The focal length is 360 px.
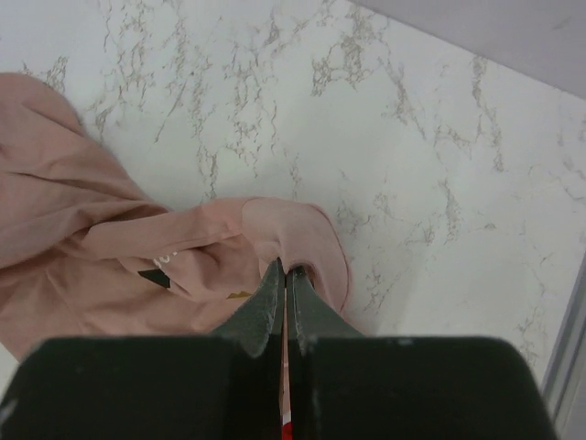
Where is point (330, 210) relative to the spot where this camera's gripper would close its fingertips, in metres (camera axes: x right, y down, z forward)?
(0.048, -0.033, 0.267)

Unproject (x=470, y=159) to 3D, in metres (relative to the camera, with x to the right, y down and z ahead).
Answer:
(0.215, -0.073, 0.427)

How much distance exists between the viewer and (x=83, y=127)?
42.8 centimetres

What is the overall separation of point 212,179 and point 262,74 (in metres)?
0.144

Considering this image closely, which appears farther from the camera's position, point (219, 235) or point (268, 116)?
point (268, 116)

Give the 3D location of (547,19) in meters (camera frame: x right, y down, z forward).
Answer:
(0.266, -0.209, 0.369)

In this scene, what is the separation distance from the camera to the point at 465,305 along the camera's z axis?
40.3cm

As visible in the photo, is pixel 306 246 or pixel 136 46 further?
pixel 136 46

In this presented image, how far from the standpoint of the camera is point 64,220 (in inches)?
13.88

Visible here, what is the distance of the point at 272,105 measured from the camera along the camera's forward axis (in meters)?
0.434

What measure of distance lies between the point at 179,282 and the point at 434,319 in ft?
0.915

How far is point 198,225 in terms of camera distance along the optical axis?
0.346 meters

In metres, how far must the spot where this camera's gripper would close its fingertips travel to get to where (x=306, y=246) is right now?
0.017

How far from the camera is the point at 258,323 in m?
0.085

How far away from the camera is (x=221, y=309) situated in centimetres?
37.4

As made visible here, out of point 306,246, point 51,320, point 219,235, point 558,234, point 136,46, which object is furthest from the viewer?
point 136,46

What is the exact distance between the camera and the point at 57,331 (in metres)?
0.386

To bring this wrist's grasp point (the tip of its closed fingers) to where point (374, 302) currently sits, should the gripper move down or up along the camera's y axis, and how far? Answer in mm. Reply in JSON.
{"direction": "down", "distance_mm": 71}

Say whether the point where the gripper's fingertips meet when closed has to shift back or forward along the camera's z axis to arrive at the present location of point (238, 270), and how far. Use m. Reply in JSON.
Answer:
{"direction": "forward", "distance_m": 0.205}

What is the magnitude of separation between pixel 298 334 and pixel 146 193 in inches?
15.12

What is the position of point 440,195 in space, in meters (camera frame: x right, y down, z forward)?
(0.176, -0.030, 0.421)

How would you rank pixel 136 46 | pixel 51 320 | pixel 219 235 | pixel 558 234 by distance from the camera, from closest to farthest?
pixel 219 235 < pixel 51 320 < pixel 558 234 < pixel 136 46

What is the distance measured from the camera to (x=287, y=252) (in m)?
0.150

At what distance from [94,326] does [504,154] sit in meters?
0.513

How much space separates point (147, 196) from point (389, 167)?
286 millimetres

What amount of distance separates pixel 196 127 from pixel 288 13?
190mm

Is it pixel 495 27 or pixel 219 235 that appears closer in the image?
pixel 219 235
